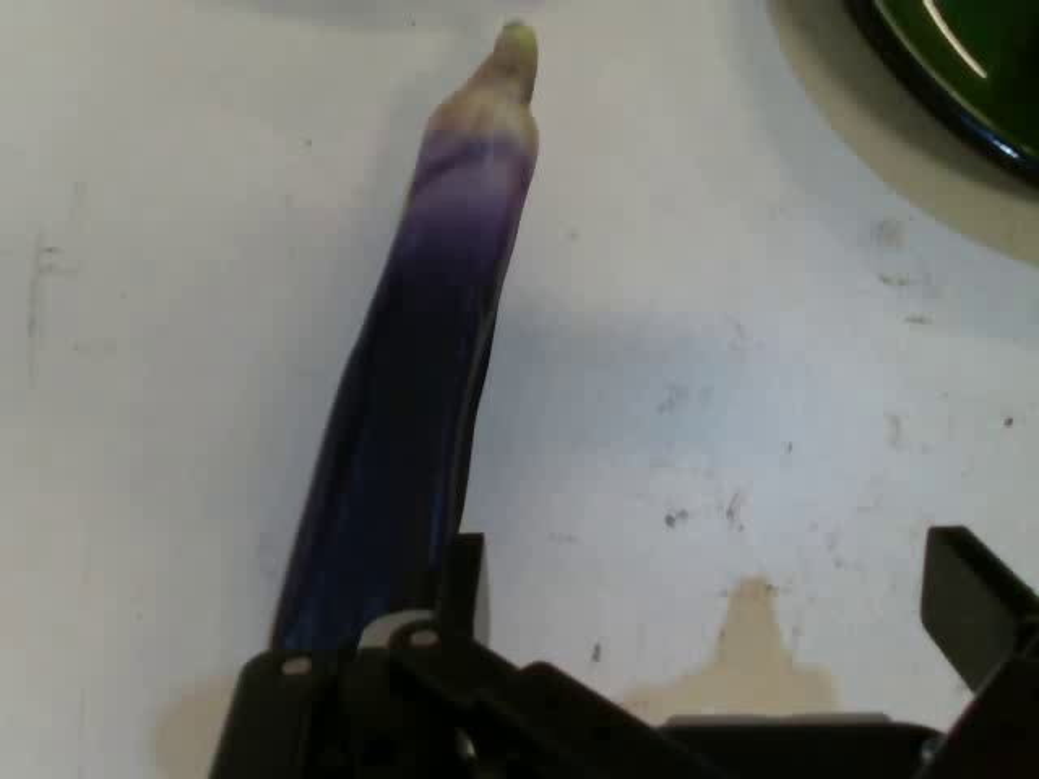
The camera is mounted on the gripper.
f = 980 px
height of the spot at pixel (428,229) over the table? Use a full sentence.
The spot at pixel (428,229) is 3.2 centimetres above the table.

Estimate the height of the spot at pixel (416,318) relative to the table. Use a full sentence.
Relative to the table, the height of the spot at pixel (416,318) is 3.4 centimetres.

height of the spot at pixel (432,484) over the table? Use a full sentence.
Relative to the table, the height of the spot at pixel (432,484) is 3.6 centimetres.

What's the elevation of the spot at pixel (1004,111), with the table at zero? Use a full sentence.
Relative to the table, the height of the spot at pixel (1004,111) is 0.0 centimetres.

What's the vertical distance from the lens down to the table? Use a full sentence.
The camera is 27.2 centimetres above the table.

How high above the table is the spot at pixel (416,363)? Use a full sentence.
Relative to the table, the height of the spot at pixel (416,363) is 3.4 centimetres.

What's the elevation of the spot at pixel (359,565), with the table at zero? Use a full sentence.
Relative to the table, the height of the spot at pixel (359,565) is 3.8 centimetres.

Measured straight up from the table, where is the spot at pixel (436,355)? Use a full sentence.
Relative to the table, the height of the spot at pixel (436,355) is 3.4 centimetres.

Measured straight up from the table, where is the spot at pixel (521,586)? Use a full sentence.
Relative to the table, the height of the spot at pixel (521,586) is 0.0 centimetres.

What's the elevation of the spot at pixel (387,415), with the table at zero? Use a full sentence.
The spot at pixel (387,415) is 3.6 centimetres above the table.

